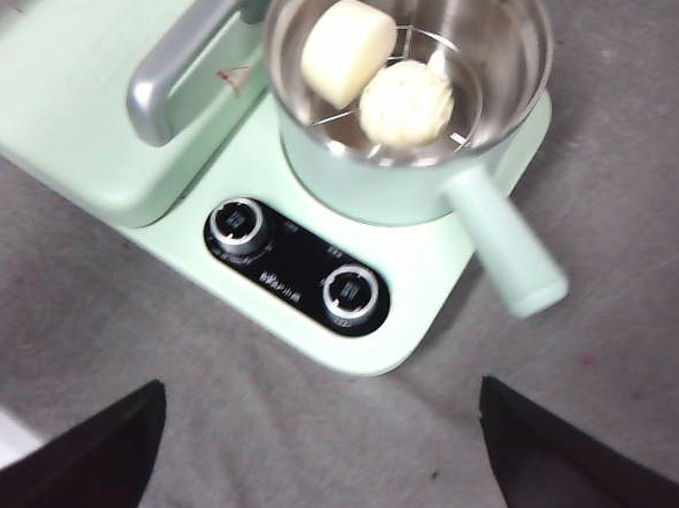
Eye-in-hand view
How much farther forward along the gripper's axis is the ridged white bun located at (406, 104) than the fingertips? 20.4 cm
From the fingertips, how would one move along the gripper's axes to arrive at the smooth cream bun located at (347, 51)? 1.4 cm right; 8.1 cm up; 22.0 cm forward
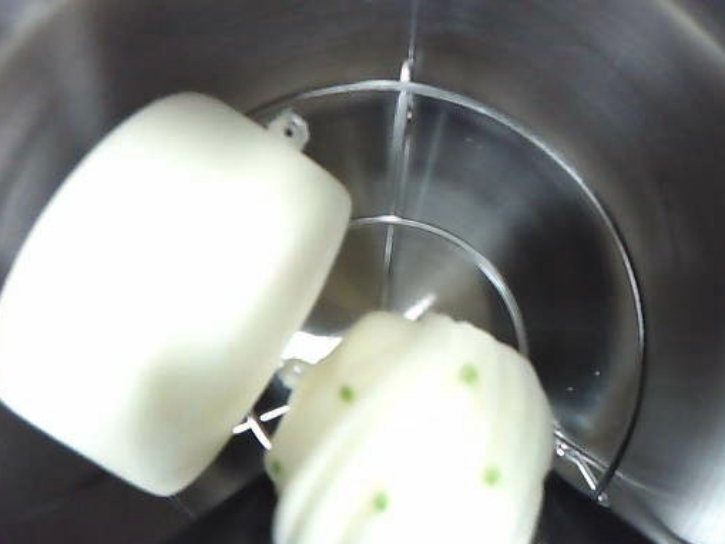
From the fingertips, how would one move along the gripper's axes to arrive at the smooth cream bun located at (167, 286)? 3.4 cm left; 4.7 cm up; 1.8 cm back
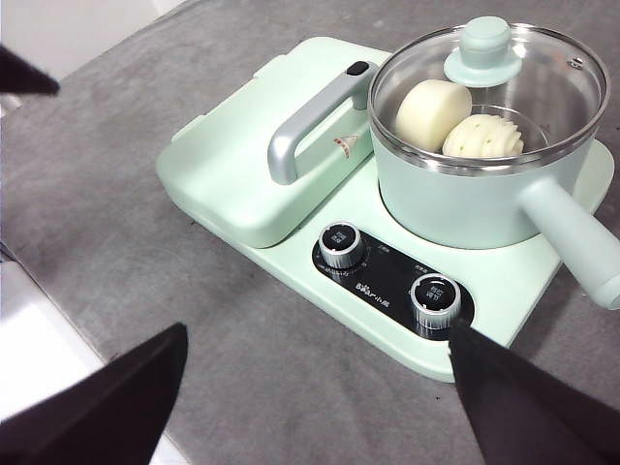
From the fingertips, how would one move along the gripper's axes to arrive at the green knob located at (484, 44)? 10.2 cm right; 8.2 cm up; 19.0 cm forward
